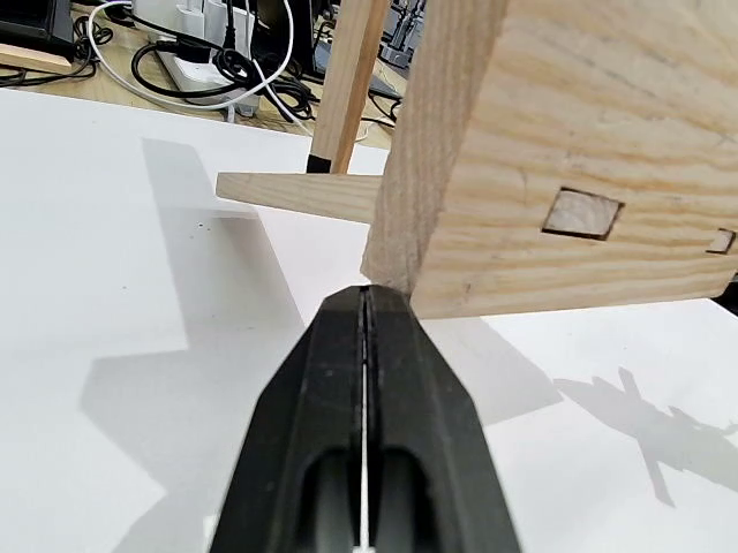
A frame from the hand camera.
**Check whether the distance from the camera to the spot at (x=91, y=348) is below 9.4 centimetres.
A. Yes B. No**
B

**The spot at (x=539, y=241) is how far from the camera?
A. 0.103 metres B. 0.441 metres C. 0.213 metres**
A

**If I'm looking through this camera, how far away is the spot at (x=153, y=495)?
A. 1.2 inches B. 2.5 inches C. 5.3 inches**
C

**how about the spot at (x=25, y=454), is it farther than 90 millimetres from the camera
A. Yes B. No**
A

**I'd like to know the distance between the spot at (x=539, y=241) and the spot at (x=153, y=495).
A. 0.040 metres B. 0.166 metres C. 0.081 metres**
B

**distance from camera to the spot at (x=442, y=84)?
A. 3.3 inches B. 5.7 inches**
A

